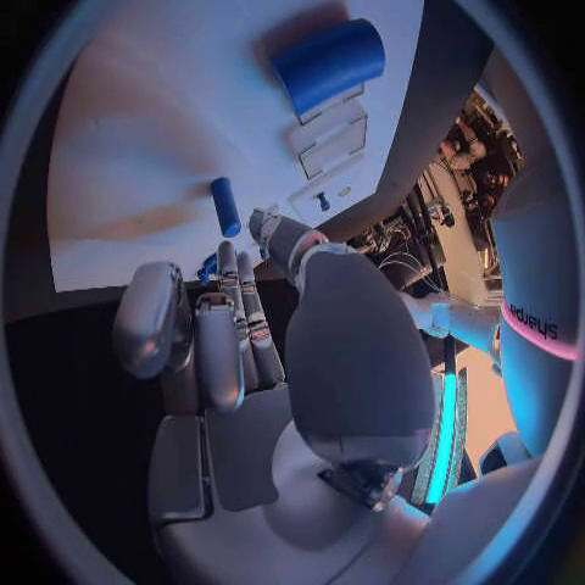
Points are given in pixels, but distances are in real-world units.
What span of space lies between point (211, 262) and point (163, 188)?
0.504 ft

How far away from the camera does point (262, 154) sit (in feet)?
0.41

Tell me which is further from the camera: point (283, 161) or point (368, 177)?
point (368, 177)

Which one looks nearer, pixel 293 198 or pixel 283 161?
pixel 283 161

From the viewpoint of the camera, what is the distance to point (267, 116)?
9.5 cm

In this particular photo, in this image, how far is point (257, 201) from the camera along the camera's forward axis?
7.24 inches

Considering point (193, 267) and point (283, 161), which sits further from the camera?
point (193, 267)

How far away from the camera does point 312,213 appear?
0.910 ft

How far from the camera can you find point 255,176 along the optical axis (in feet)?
0.48

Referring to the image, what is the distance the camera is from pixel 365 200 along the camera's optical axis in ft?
1.09

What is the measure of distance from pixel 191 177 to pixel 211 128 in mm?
39

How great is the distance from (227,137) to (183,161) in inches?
1.42

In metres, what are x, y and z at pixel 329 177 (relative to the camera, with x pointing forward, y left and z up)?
(0.195, -0.055, 0.122)

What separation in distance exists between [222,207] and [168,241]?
0.10m

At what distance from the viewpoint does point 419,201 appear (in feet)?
1.76

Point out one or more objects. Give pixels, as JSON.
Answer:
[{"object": "cylinder", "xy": [327, 62]}]

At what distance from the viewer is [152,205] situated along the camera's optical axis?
0.11 m

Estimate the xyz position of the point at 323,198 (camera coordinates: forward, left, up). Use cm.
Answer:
(21.9, -5.1, 10.8)
